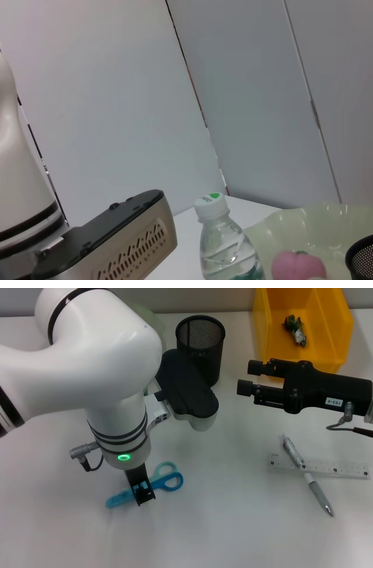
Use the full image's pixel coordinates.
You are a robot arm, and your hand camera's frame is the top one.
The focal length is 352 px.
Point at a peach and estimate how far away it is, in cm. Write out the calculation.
Position in the image: (297, 265)
Edge pixels: (272, 265), (324, 265)
Span in the image = 324 - 272 = 52 px
Real span ≈ 6.3 cm
Distance = focal length * real span / span in the image = 352 * 6.3 / 52 = 42.6 cm
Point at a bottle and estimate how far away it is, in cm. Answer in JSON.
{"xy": [224, 245], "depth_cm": 34.5}
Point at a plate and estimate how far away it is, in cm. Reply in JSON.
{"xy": [332, 224], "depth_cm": 53.6}
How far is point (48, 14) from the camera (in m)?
0.785
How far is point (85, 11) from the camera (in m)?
0.815
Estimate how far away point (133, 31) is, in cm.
85.9
